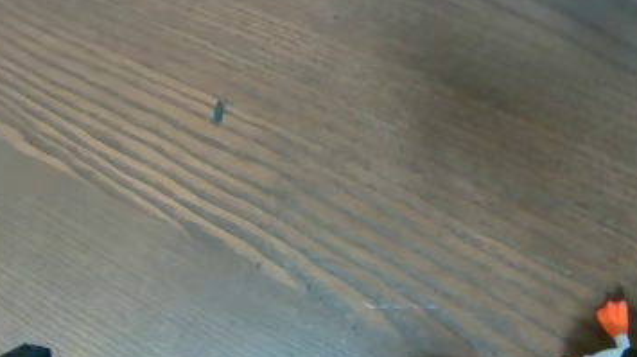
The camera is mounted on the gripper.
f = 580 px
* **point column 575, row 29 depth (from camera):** 13 in
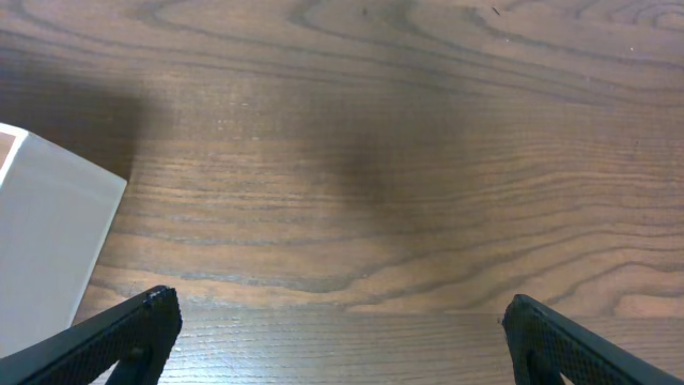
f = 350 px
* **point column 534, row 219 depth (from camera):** 12 in
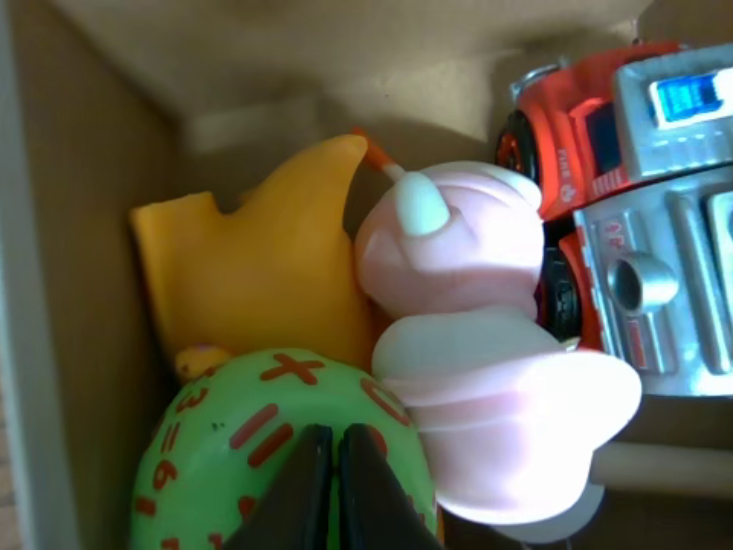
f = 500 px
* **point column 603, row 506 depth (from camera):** 7 in
